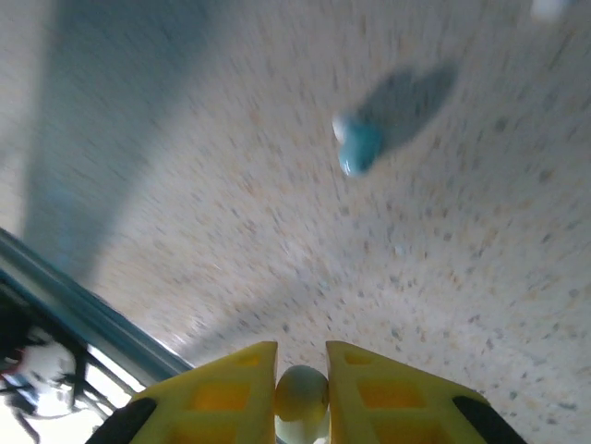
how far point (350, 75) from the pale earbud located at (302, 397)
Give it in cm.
roughly 12.8 cm
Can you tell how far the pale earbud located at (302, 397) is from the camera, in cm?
roughly 8.9 cm
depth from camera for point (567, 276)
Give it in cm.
roughly 13.1 cm
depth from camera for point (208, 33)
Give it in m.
roughly 0.187 m
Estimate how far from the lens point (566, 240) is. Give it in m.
roughly 0.129 m
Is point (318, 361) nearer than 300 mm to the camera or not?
yep
